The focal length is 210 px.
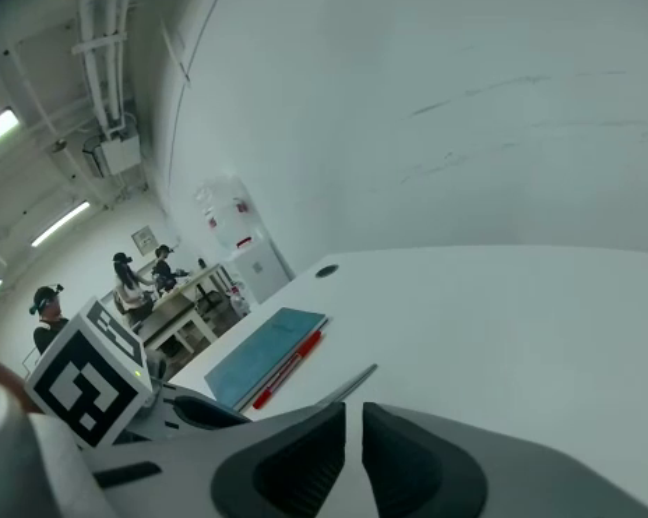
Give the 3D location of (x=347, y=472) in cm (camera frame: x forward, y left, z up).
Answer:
(12.0, -1.3, -17.4)

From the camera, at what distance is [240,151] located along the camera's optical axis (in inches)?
45.21

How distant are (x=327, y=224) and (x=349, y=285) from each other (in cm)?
56.3

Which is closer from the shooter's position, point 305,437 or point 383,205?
point 305,437

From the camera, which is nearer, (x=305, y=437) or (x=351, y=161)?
(x=305, y=437)

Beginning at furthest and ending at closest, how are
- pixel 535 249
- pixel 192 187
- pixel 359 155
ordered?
pixel 192 187 → pixel 359 155 → pixel 535 249

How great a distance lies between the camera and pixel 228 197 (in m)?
1.317

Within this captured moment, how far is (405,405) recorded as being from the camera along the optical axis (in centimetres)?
15.6

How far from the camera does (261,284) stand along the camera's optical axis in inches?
54.59

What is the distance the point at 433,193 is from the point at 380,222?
22.5cm

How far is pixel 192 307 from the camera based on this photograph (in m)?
1.132

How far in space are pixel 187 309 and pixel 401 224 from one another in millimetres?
1200

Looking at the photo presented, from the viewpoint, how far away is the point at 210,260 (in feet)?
10.965

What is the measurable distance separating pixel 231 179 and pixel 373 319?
53.93 inches

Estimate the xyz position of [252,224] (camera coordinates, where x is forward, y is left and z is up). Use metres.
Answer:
(1.406, 0.476, 0.237)

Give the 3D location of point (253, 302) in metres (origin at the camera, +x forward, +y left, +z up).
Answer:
(1.426, 0.493, -0.288)

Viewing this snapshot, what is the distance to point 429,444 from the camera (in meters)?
0.048

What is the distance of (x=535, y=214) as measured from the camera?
14.72 inches

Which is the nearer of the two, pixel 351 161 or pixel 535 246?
pixel 535 246

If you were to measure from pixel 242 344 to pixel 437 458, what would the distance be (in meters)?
0.409

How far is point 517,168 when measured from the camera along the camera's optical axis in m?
0.370

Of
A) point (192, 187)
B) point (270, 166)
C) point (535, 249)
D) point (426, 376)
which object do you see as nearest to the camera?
point (426, 376)

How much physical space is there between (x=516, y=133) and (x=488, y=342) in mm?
491
